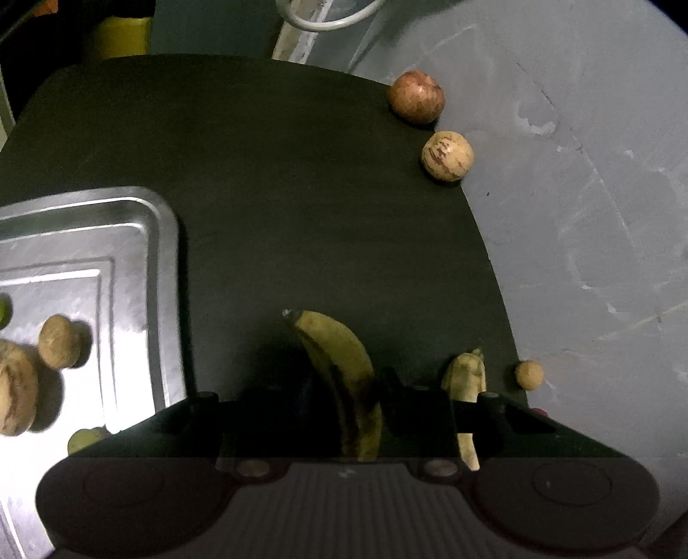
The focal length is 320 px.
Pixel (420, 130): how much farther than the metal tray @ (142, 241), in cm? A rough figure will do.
around 16 cm
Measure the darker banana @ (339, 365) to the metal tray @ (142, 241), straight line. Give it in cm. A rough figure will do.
around 15 cm
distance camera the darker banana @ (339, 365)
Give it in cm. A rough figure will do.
around 14 cm
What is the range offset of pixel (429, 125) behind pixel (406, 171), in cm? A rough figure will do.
around 6 cm
